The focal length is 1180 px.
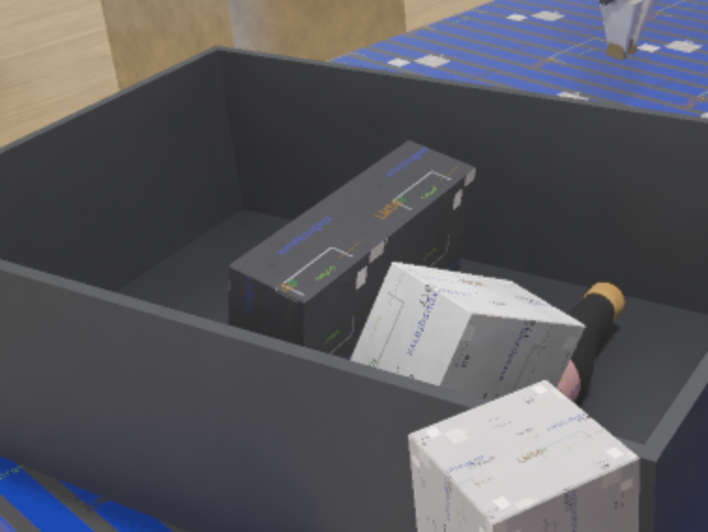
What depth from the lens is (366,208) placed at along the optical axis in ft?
2.73

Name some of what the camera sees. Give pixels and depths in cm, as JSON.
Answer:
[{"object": "box", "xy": [465, 332], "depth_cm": 65.1}]

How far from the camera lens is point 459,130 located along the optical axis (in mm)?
997

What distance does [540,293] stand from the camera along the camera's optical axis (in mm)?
995

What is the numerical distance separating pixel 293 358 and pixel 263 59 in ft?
1.67

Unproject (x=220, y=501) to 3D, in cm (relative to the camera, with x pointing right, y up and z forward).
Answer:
(-8.3, -14.7, 74.5)

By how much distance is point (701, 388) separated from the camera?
57.4 centimetres

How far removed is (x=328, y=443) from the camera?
2.158ft

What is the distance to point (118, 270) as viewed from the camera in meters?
1.07

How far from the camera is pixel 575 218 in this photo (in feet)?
3.18

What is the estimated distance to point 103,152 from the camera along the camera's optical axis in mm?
1026

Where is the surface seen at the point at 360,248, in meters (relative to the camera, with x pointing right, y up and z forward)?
(0.005, 0.012, 0.794)
